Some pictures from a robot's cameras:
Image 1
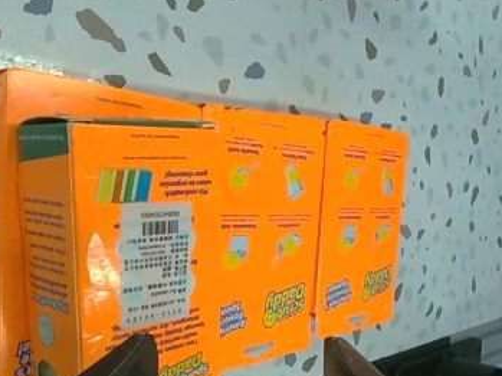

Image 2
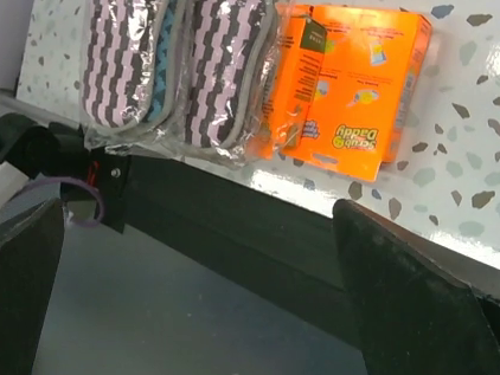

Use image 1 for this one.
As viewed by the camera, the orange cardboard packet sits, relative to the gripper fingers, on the right.
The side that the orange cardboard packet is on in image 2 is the right.
